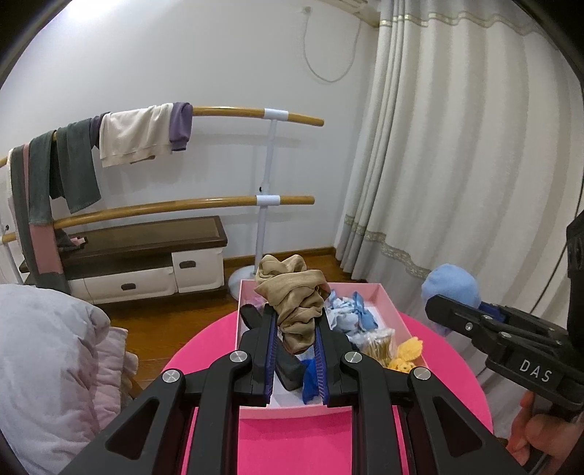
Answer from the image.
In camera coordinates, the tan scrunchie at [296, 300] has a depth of 11.0 cm.
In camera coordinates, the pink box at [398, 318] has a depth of 39.0 cm.
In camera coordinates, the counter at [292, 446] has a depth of 23.2 cm.
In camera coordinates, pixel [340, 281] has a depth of 183.5 cm.
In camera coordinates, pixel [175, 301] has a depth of 137.1 cm.
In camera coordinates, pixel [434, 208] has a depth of 111.4 cm.
